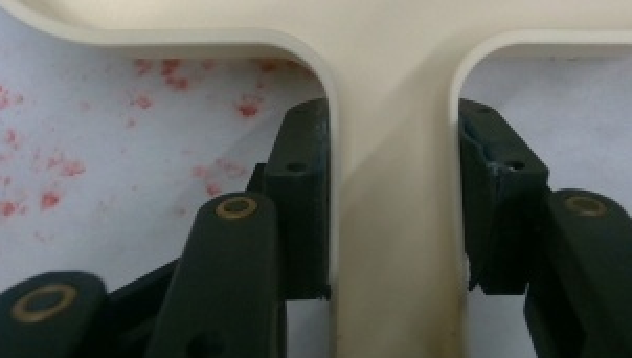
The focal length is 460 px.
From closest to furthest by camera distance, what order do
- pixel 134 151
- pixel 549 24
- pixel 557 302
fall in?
pixel 557 302 → pixel 549 24 → pixel 134 151

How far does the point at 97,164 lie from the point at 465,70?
0.09 meters

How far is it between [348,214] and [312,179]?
0.03 metres

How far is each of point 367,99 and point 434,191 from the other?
2.4 cm

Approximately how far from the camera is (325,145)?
7.8 centimetres

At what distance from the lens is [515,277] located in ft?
0.23

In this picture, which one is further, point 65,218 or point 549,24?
point 65,218

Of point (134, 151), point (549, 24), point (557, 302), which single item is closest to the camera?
point (557, 302)

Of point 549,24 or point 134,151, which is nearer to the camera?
point 549,24

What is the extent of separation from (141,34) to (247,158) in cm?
3.8

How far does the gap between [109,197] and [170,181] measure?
0.01 m

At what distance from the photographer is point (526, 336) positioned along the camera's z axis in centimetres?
10.8

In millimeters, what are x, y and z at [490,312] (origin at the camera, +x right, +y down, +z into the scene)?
(43, 33, 108)

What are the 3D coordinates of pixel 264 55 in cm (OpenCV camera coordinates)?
(-1.0, -2.5, 9.2)

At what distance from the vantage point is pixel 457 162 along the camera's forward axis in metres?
0.08

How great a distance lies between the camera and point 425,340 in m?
0.09

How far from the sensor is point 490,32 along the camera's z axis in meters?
0.10

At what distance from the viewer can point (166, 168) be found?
114 mm

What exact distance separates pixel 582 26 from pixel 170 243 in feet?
0.35

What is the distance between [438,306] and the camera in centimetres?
9.4

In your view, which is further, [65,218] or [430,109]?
[65,218]

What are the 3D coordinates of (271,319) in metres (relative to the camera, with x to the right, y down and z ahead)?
(-0.005, 0.015, 0.049)

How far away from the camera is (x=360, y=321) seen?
0.10 meters
